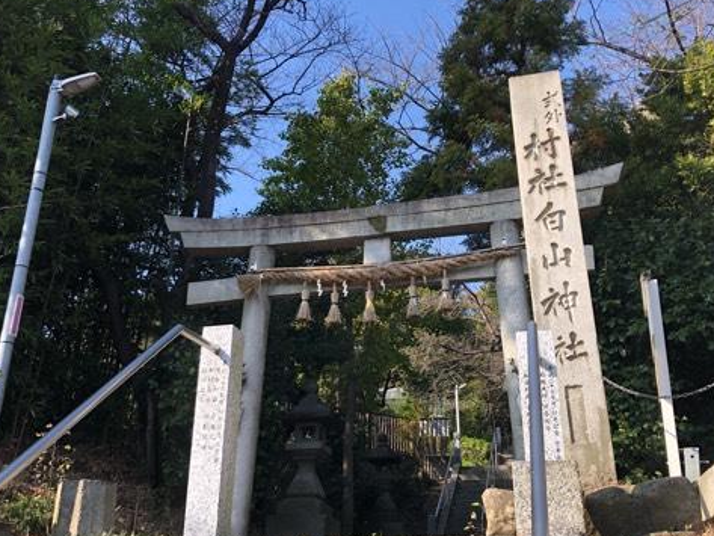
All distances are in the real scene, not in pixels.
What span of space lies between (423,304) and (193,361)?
217 inches

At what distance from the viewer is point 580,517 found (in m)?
3.40

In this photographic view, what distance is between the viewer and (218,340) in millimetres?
4931

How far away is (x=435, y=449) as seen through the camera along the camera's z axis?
57.6ft

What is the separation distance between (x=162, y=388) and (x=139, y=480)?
62.2 inches

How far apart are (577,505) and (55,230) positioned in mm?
8994

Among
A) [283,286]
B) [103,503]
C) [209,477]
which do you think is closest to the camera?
[209,477]

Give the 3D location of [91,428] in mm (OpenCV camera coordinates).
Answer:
(-4238, 2557, 11362)

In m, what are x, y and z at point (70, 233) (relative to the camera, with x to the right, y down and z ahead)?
(-4.23, -0.51, 10.61)

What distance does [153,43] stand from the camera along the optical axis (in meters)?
12.3

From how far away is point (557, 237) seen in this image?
290 inches

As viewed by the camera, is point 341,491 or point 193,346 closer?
point 193,346

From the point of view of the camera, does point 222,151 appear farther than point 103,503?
Yes

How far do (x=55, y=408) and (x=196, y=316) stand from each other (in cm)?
260

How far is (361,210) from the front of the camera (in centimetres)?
883

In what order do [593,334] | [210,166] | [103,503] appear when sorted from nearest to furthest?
1. [103,503]
2. [593,334]
3. [210,166]

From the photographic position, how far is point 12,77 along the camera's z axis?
10032 millimetres

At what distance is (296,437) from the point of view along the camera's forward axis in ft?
36.0

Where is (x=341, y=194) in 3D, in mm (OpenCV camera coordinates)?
(-261, -1279, 12452)

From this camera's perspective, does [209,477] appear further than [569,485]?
Yes

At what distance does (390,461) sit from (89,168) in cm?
751

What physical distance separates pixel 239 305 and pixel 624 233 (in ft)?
19.1

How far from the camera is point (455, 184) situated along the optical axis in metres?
13.0
